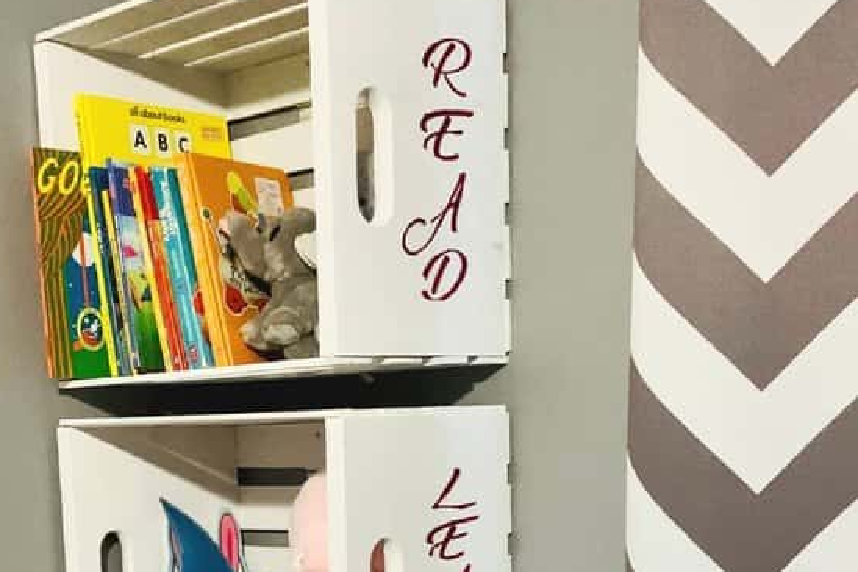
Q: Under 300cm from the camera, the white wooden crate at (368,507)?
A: yep
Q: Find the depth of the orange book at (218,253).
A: 202cm
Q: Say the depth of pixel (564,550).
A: 201cm
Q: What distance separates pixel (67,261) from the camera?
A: 209cm
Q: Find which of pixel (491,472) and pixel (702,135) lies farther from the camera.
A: pixel (491,472)
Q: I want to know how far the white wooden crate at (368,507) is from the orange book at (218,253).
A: 28cm
